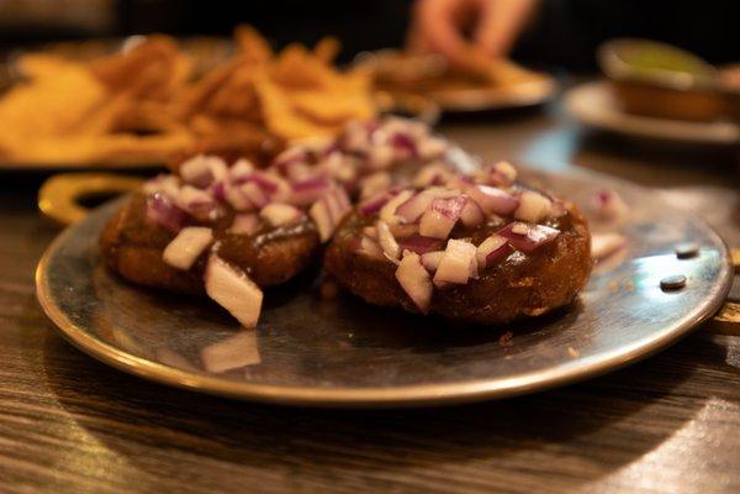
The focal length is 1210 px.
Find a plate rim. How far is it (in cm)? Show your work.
Position in the image: (375, 394)
Edge pixels: (74, 345), (720, 305)
Size in the image = sqrt((720 - 74)**2 + (345 - 305)**2) = 647 px
Physical size ~ 16.6 cm
Distance from the camera = focal length * physical size / size in the image = 1210 * 16.6 / 647 = 31.0 cm
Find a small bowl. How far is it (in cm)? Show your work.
Position in the image: (661, 80)
Edge pixels: (598, 54), (727, 108)
Size in the image = sqrt((727 - 598)**2 + (108 - 54)**2) = 140 px
Physical size ~ 7.5 cm
Distance from the camera = focal length * physical size / size in the image = 1210 * 7.5 / 140 = 64.8 cm
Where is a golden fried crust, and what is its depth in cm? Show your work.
Position in the image: (480, 293)
Edge pixels: (334, 276), (588, 273)
Size in the image = sqrt((588 - 334)**2 + (276 - 273)**2) = 254 px
Physical size ~ 7.3 cm
Distance from the camera = focal length * physical size / size in the image = 1210 * 7.3 / 254 = 34.8 cm
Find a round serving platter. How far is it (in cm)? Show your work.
Position in the image: (391, 341)
Edge pixels: (65, 336), (722, 301)
Size in the image = sqrt((722 - 65)**2 + (336 - 301)**2) = 658 px
Physical size ~ 18.7 cm
Distance from the camera = focal length * physical size / size in the image = 1210 * 18.7 / 658 = 34.4 cm
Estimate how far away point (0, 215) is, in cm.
51.4
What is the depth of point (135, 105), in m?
0.56
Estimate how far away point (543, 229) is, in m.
0.35
